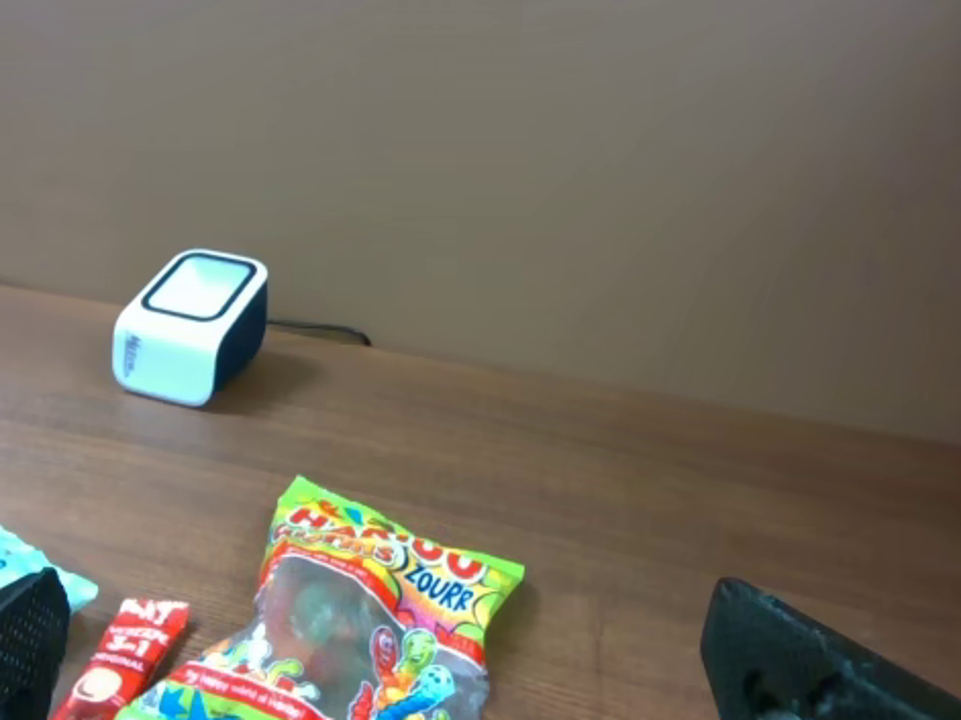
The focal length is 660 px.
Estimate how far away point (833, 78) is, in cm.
48.7
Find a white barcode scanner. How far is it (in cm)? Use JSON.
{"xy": [190, 325], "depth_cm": 49.5}
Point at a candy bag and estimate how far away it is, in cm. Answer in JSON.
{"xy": [353, 661], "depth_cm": 27.5}
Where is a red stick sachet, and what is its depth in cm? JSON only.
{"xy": [149, 623], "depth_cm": 30.6}
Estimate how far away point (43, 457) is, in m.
0.43
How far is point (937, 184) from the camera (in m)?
0.50
